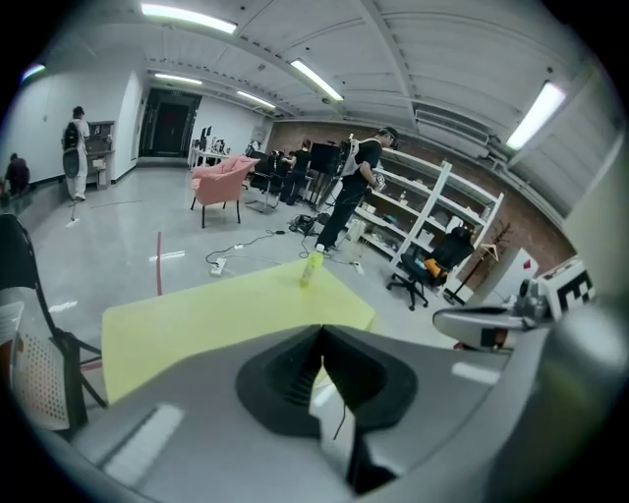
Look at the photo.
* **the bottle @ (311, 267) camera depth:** 0.61 m
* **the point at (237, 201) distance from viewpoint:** 1.74 m
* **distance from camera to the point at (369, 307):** 0.71 m
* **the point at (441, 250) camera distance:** 1.63 m
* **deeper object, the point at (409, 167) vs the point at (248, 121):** The point at (248, 121)
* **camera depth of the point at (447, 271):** 1.37 m
